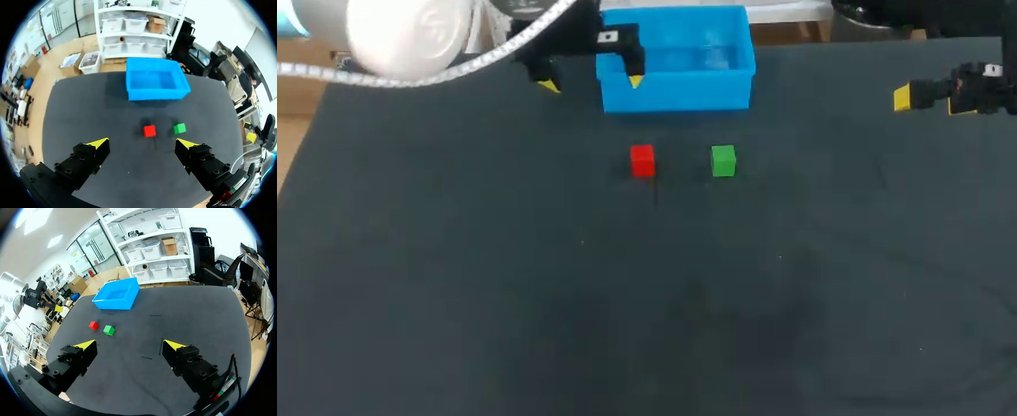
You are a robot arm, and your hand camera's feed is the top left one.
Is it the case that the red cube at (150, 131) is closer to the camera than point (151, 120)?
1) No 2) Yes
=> 2
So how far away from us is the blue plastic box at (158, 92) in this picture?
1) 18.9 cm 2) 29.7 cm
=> 2
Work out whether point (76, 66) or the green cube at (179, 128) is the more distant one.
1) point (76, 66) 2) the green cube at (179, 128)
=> 1
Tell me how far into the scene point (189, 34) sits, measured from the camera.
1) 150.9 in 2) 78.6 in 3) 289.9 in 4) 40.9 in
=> 4
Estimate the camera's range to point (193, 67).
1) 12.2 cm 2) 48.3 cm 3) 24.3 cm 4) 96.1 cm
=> 4
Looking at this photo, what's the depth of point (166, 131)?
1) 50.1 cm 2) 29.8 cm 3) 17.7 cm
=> 2
